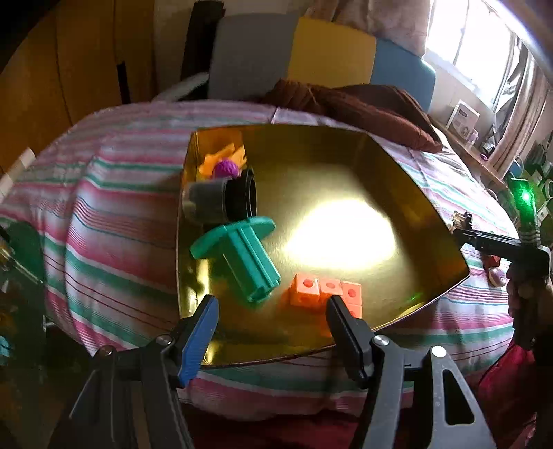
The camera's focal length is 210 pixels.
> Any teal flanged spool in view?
yes
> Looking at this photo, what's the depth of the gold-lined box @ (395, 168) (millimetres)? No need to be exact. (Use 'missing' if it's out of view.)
approximately 255 mm
